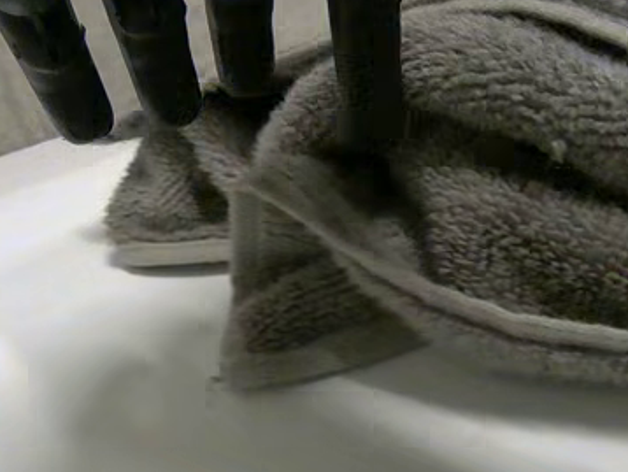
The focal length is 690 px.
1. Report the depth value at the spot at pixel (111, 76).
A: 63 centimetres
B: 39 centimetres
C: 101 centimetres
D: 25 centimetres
A
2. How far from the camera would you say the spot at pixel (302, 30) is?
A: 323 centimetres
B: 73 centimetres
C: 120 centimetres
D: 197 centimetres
B
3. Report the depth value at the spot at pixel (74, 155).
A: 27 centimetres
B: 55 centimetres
B
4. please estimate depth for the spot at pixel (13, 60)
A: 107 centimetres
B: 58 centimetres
B
